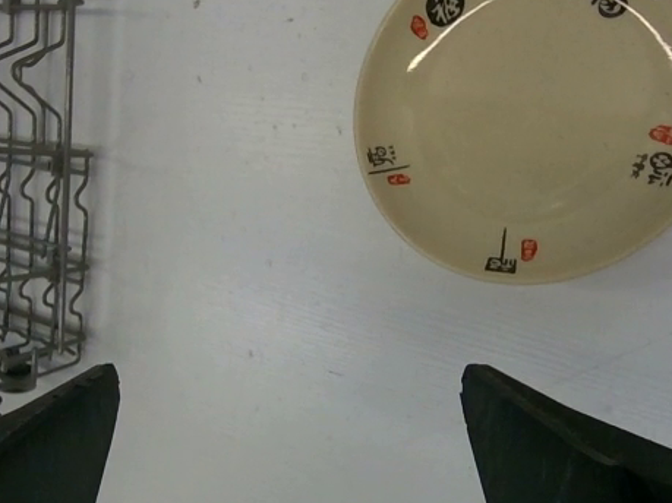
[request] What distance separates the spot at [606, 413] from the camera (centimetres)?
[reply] About 29.9 centimetres.
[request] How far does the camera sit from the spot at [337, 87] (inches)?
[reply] About 13.4 inches.
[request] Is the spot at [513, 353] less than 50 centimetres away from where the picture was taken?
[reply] Yes.
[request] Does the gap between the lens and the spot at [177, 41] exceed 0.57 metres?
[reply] No.
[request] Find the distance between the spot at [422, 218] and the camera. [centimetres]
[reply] About 28.2 centimetres.
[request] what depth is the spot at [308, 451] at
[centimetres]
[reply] About 37.0 centimetres.
